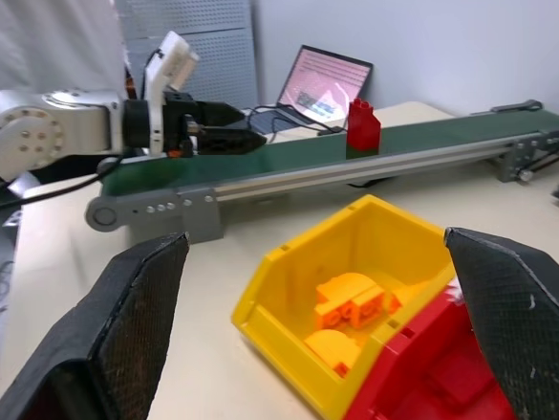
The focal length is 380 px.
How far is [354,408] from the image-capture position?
227 millimetres

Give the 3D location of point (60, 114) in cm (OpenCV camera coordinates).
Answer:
(-19.2, -8.4, 32.8)

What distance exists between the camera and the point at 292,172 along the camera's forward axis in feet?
1.444

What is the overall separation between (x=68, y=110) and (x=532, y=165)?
1.944ft

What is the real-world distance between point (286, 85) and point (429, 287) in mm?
1101

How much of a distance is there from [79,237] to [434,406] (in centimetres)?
42.0

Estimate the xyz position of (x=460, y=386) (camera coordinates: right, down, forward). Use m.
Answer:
(0.128, 0.125, 0.265)

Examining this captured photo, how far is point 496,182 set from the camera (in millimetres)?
552

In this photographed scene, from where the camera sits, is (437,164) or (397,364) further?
(437,164)

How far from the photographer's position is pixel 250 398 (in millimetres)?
283

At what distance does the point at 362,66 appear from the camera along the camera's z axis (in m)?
1.008

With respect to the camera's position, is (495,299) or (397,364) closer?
(495,299)

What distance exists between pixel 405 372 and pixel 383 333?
3.6 cm

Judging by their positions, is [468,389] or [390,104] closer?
[468,389]

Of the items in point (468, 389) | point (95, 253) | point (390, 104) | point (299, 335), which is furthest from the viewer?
point (390, 104)

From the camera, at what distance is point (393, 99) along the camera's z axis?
0.944 metres

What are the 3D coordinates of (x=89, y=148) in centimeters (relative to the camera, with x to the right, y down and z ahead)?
(-18.0, -5.8, 35.6)

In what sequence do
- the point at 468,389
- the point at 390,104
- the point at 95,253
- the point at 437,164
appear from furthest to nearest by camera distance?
the point at 390,104 → the point at 437,164 → the point at 95,253 → the point at 468,389

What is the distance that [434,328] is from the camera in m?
0.247

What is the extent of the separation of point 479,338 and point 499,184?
21.30 inches

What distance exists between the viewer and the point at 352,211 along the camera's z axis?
35.5 centimetres

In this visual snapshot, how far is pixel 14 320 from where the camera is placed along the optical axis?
0.360 metres

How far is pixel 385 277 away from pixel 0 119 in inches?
14.62
